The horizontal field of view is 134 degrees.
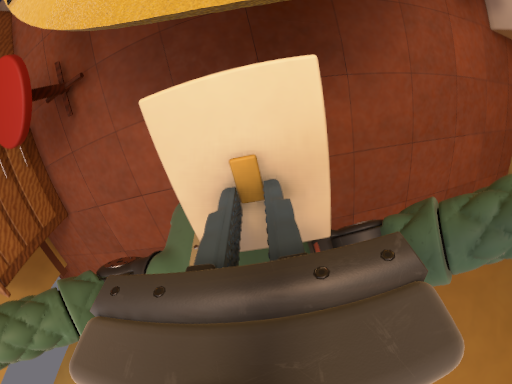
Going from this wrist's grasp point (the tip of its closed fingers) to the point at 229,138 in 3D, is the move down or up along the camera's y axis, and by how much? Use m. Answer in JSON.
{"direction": "up", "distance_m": 0.035}

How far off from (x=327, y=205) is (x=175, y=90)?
0.429ft

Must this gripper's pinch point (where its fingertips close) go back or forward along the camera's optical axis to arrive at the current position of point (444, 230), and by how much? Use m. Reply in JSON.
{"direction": "forward", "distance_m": 0.050}

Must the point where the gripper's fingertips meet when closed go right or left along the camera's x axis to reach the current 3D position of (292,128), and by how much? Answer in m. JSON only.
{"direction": "right", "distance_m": 0.024}

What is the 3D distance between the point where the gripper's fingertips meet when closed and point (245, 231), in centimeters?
3.6

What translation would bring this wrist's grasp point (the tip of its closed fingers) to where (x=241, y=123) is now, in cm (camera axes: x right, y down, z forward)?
(-0.6, -4.3, -2.7)

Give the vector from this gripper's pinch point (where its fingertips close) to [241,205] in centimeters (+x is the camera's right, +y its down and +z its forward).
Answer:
(-0.8, 0.7, 0.6)

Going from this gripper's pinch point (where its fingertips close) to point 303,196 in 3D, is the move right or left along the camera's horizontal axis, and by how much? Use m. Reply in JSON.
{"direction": "right", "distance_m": 0.036}

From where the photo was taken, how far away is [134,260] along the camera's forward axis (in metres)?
0.40

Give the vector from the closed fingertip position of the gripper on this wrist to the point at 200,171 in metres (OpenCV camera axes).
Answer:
(-0.035, -0.016, -0.009)

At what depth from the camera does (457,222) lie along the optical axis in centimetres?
19.0

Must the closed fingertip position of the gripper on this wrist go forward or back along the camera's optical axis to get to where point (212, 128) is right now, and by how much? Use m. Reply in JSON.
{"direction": "back", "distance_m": 0.025}

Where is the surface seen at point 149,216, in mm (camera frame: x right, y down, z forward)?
(-685, 158, 1295)

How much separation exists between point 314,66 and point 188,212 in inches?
5.25

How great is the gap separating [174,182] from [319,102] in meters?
0.11

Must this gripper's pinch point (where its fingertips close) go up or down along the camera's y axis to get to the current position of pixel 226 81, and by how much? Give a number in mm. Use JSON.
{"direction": "up", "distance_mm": 65}

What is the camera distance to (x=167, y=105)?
118 mm

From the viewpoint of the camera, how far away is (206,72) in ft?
2.99

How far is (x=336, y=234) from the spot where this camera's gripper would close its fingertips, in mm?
239

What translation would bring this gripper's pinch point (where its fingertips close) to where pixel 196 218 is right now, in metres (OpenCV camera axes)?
(-0.044, 0.018, 0.014)
